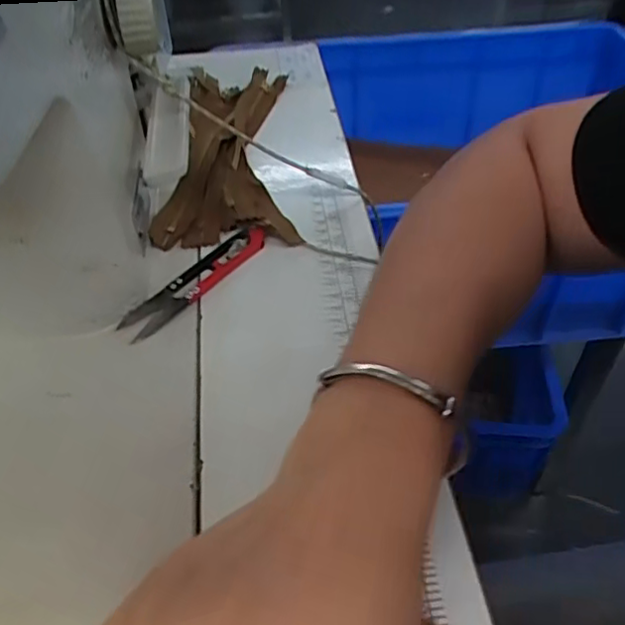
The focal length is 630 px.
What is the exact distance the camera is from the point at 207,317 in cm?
35.3

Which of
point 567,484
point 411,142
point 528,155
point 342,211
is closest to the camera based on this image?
point 528,155

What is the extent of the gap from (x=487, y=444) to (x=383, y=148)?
0.402 meters

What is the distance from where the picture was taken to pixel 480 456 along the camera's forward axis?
815 mm

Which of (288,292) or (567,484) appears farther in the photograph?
(567,484)

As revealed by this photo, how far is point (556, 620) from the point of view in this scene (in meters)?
0.397

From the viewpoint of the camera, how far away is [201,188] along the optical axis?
16.43 inches

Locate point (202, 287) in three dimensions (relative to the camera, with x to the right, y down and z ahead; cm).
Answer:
(-6.4, -1.5, 36.8)

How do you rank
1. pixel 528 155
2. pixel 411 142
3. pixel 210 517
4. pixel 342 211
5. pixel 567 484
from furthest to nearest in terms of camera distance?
pixel 567 484 → pixel 411 142 → pixel 342 211 → pixel 528 155 → pixel 210 517

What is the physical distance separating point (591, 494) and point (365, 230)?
840 mm

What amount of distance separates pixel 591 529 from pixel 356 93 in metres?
0.782

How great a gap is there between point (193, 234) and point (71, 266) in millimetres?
100

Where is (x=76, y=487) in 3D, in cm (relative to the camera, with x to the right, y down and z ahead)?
(-10.8, 8.0, 29.0)

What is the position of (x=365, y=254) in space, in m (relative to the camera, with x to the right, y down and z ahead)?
(0.032, -0.035, 0.380)

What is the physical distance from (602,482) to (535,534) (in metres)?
0.140

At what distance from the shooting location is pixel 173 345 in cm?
33.9

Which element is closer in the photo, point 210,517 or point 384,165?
point 210,517

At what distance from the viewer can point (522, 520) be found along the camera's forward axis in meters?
1.010

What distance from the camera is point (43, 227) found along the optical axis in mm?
294

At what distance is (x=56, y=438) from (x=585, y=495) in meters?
0.955

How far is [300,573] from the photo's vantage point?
18.0cm

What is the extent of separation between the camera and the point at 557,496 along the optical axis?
103.8 centimetres
